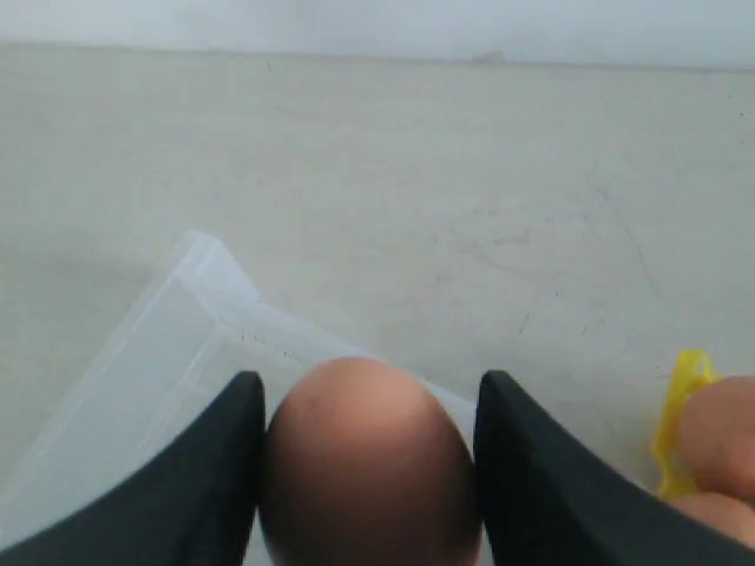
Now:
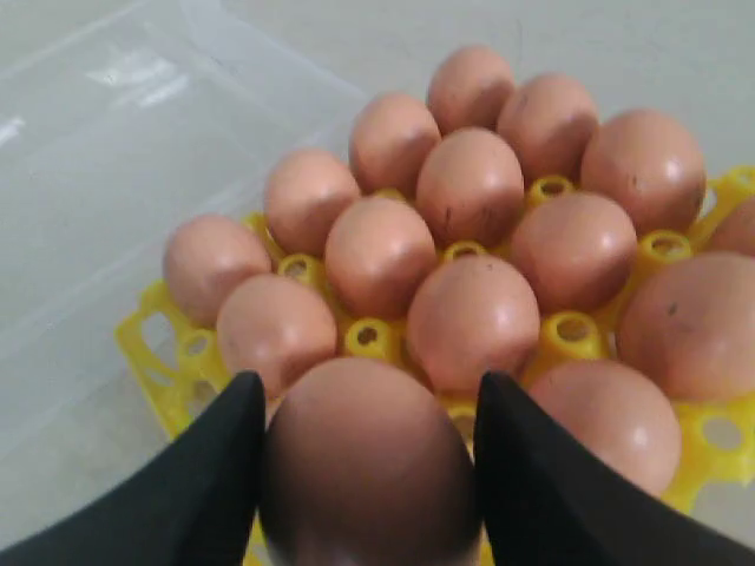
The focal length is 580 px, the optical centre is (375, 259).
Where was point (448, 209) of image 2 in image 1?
out of view
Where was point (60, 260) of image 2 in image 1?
out of view
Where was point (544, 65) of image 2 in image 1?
[659, 277]
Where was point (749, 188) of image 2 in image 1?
out of view
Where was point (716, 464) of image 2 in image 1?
out of view
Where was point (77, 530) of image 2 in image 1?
on the gripper
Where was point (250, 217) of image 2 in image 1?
out of view
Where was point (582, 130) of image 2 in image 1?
out of view
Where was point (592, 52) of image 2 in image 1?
[701, 248]
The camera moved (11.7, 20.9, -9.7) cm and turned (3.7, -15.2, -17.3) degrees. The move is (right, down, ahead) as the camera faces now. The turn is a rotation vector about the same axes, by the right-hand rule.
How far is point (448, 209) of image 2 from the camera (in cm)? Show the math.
Same point in image 1: out of view, so can't triangulate
Estimated depth ≈ 21.8 cm
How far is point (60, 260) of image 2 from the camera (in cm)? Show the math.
Same point in image 1: out of view, so can't triangulate
Estimated depth ≈ 34.7 cm
